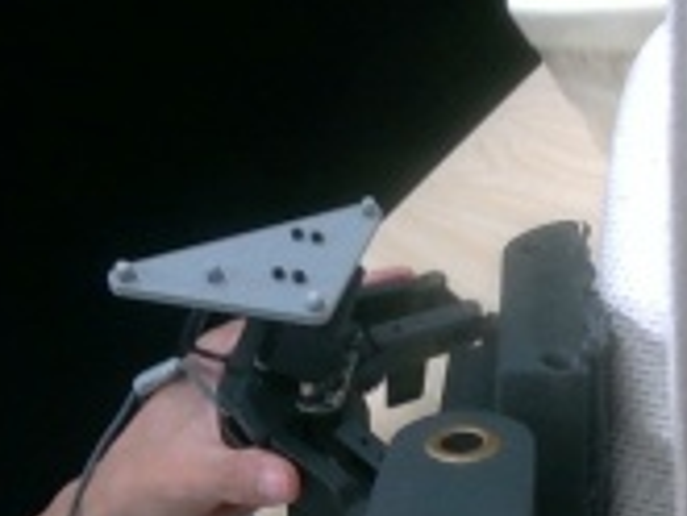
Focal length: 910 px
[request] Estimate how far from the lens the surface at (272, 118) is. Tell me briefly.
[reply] Roughly 4.5 feet from the viewpoint.
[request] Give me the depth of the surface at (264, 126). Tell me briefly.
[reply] Roughly 4.5 feet from the viewpoint.
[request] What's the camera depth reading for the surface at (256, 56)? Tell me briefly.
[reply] It's about 4.4 feet away.
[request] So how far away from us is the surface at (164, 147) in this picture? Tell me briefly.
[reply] The depth is 4.4 feet.
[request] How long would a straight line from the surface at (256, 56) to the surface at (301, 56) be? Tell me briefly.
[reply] Close to 0.2 feet.
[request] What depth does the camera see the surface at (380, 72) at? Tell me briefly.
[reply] About 4.6 feet from the camera.
